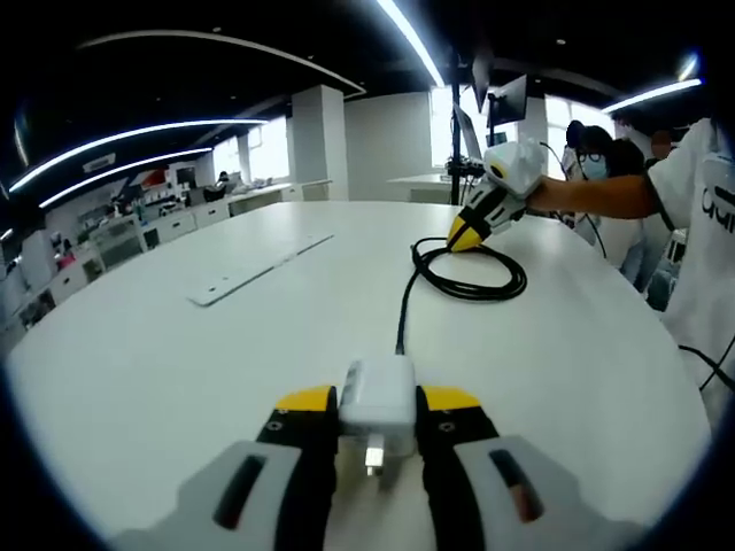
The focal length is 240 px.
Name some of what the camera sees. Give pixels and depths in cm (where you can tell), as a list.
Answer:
- round white table (162, 379)
- white shirt (695, 196)
- black cable (403, 309)
- coil (471, 272): 30.1 cm
- flat white strip (257, 271): 33.2 cm
- white charger adapter (377, 396): 9.1 cm

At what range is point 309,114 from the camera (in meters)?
3.758

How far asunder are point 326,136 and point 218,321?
14.986ft

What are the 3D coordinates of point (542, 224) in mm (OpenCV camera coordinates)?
(491, -146, 565)

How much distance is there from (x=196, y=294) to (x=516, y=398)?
14.87 inches

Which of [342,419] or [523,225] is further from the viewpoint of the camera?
[523,225]

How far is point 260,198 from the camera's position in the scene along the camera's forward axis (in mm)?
2823

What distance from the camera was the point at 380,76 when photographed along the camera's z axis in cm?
352.7

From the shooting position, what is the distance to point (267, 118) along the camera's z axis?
4600mm

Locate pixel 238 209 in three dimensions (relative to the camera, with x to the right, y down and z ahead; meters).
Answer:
(-1.716, -0.834, 2.666)

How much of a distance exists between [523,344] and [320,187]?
4.301 metres

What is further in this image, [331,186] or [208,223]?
[331,186]

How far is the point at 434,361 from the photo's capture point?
0.550 ft

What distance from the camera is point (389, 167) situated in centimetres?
484.6

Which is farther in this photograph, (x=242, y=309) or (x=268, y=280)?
(x=268, y=280)

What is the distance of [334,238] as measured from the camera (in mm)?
472

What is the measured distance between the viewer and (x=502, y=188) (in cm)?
30.4

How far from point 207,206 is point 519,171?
258.2cm
